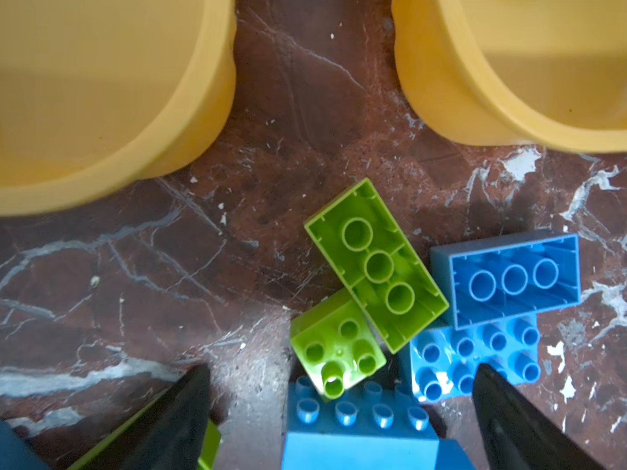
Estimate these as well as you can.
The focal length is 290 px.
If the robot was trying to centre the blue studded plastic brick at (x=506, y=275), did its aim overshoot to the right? no
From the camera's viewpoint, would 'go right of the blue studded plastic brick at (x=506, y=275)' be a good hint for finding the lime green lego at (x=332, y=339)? no
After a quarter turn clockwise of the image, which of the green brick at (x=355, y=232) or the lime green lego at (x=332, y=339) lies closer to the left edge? the lime green lego
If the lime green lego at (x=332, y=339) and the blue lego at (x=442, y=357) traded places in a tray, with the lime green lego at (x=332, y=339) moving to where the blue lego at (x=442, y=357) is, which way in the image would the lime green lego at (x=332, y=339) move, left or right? right
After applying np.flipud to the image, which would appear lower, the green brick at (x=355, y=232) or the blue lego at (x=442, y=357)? the green brick
